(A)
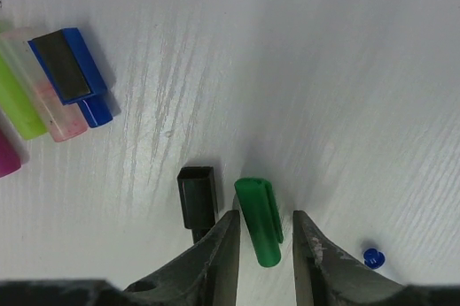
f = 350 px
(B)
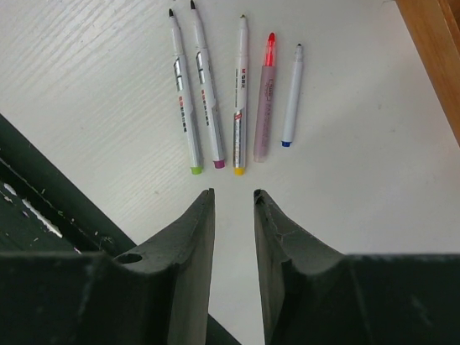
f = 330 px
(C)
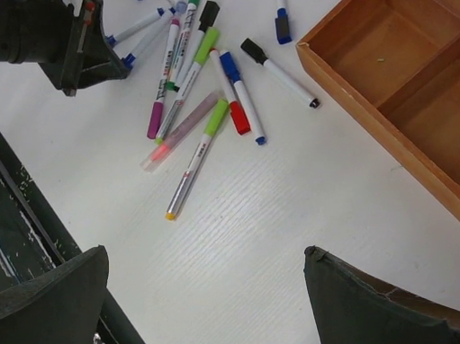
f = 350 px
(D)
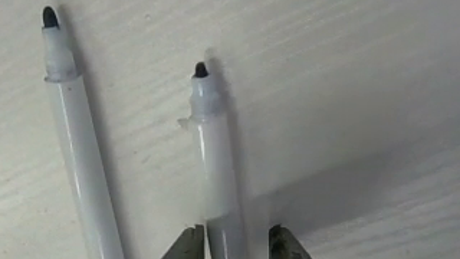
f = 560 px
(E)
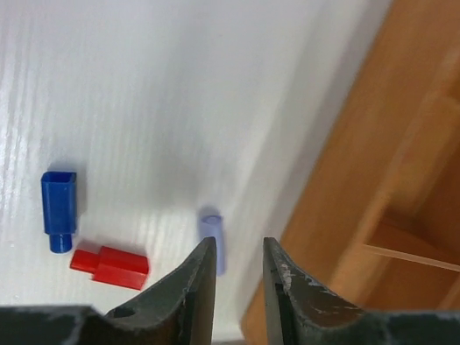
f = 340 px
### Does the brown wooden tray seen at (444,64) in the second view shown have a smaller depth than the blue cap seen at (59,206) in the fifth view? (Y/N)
N

